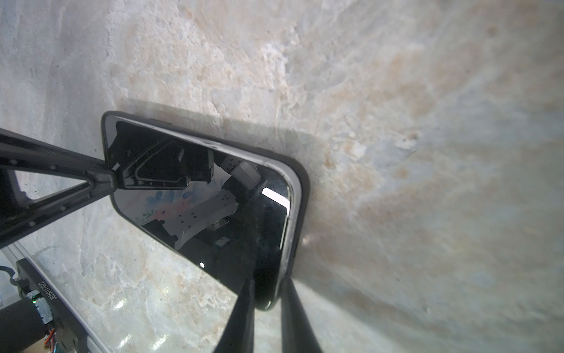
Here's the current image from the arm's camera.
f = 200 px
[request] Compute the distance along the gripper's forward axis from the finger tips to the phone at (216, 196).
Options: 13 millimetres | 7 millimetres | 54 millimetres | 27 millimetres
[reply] 27 millimetres
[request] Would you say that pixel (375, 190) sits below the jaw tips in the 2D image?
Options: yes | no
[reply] no
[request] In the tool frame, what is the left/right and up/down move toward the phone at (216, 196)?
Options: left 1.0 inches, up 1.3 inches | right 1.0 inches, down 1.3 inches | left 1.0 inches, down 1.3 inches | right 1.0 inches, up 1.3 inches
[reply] left 1.0 inches, up 1.3 inches
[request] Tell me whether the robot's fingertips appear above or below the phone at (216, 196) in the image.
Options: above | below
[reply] below
